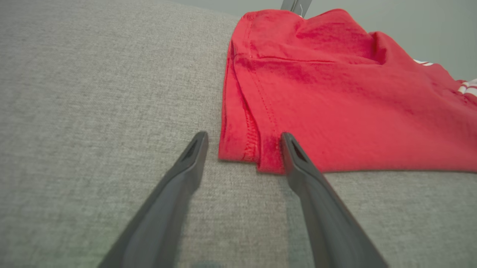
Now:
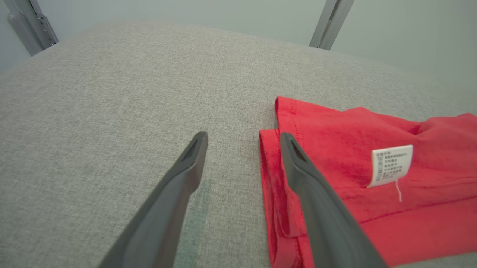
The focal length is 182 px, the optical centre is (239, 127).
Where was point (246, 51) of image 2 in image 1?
[187, 30]
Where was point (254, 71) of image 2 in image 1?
[197, 64]
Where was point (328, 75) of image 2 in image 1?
hidden
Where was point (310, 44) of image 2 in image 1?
hidden
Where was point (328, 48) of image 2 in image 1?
hidden
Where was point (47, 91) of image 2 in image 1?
out of view
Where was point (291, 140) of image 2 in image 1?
on the gripper
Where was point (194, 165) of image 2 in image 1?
on the gripper
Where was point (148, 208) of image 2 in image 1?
on the gripper
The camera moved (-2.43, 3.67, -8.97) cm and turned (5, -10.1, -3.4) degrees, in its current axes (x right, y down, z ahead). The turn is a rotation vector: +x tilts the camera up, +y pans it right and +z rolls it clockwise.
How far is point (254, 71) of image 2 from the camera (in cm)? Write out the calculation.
Same point in image 1: (197, 64)
Lens distortion: small
With the camera's turn undone = (197, 64) rotated by (-5, 10.1, 3.4) degrees = (234, 81)
Disparity in x = 234 - 254 = -20 px
Pixels from centre = 234 - 239 = -5 px
Depth = (focal length × move right - pixels from centre × move ahead) / disparity = (182 × (-2.43) - (-5) × (-8.97)) / (-20) = (-442.26 - 44.85) / (-20) = -487.11 / (-20) = 24.4 cm
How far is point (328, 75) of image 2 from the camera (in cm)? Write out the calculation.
Same point in image 1: hidden, so can't triangulate
Depth by eye ≈ 25.7 cm
